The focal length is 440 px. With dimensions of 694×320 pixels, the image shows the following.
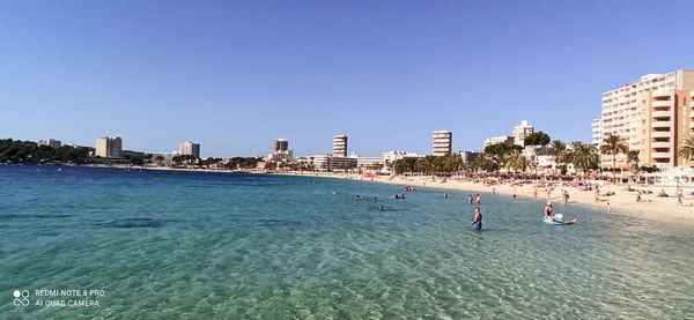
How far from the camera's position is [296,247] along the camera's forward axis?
20.7 meters

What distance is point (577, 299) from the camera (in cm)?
1322

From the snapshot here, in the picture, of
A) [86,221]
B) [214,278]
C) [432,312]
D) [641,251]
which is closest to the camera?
[432,312]

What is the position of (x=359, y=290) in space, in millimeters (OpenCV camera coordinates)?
(374, 4022, 13680)

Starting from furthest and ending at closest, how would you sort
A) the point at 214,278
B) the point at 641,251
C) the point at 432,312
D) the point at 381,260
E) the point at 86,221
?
the point at 86,221 → the point at 641,251 → the point at 381,260 → the point at 214,278 → the point at 432,312

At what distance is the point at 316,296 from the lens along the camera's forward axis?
12961mm

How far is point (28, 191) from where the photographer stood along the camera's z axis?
59.6 m

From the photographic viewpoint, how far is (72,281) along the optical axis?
13.8 meters

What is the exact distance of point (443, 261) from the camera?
18.2m

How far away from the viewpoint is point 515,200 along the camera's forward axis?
62000 millimetres

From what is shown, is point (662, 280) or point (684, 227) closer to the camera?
point (662, 280)

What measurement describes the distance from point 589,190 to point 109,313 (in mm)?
73577

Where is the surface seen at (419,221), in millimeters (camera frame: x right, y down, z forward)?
(5469, 4637, 33625)

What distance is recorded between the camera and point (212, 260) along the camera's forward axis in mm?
17375

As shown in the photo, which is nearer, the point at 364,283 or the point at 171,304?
the point at 171,304

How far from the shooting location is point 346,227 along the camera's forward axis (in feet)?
95.6

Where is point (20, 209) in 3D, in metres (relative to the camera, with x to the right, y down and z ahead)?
(-26.21, 3.99, 35.66)

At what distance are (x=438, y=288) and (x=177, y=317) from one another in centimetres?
776

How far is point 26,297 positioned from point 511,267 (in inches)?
633

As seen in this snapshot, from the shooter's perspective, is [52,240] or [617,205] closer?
[52,240]

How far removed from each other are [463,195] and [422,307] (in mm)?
65260

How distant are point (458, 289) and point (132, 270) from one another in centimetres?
1096

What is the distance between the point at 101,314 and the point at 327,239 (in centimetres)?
1348
